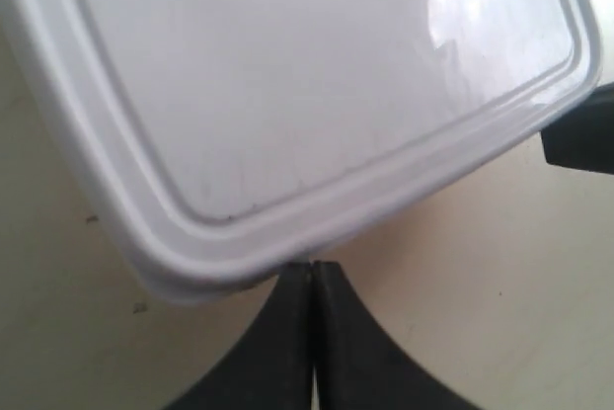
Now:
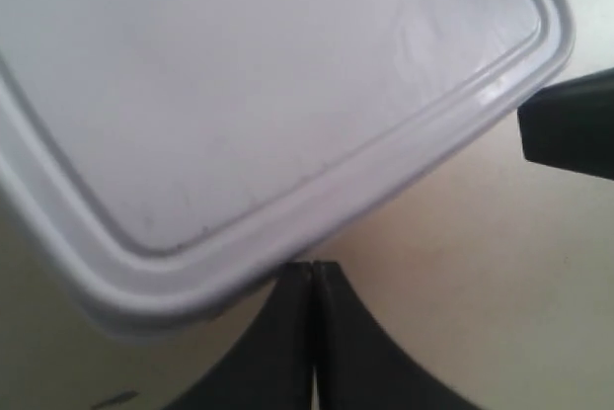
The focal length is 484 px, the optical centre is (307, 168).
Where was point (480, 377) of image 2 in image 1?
[440, 242]
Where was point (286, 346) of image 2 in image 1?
on the gripper
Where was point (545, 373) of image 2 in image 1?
[497, 247]
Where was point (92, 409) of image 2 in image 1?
[87, 219]
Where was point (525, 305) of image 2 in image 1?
[485, 187]
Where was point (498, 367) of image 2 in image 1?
[457, 235]
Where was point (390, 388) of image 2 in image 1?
on the gripper
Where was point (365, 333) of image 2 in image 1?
on the gripper
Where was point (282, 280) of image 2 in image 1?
on the gripper
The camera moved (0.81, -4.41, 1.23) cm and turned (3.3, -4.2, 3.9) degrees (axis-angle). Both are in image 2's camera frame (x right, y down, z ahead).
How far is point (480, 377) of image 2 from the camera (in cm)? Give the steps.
Match in image 1: (440, 242)
Lens distortion: small
With the camera's turn undone = (440, 242) rotated by (-3.3, 4.2, -3.9) degrees = (486, 262)
Shift in y = 262 - 377 = -115 px
Pixels from centre = 262 - 168 = 94 px
Depth = (focal length * move down - pixels from centre * move ahead) / shift = (484 * (-4.41) - 94 * 1.23) / (-115) = (-2134.44 - 115.62) / (-115) = -2250.06 / (-115) = 19.6 cm
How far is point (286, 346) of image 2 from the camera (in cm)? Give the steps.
Match in image 1: it moves with the camera, so can't triangulate
Estimated depth ≈ 7.9 cm
